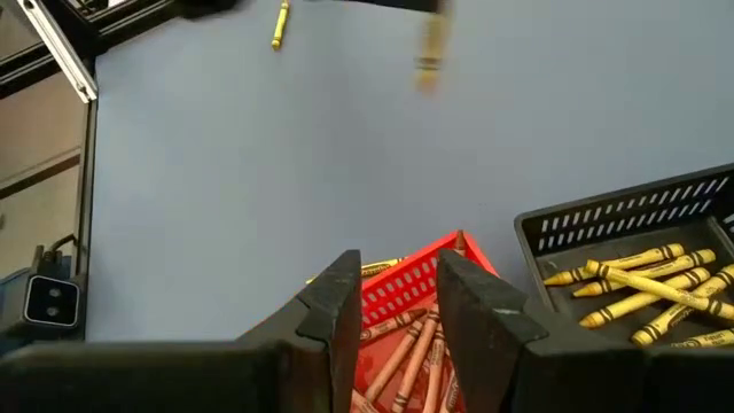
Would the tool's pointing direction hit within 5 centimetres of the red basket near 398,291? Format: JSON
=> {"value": false}
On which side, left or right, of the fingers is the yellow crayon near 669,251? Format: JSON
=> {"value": "right"}
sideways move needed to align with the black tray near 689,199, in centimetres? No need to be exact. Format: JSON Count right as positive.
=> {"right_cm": 20}
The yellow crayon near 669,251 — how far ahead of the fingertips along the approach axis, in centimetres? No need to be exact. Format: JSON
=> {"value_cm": 13}
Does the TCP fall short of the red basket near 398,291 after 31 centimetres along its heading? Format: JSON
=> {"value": false}
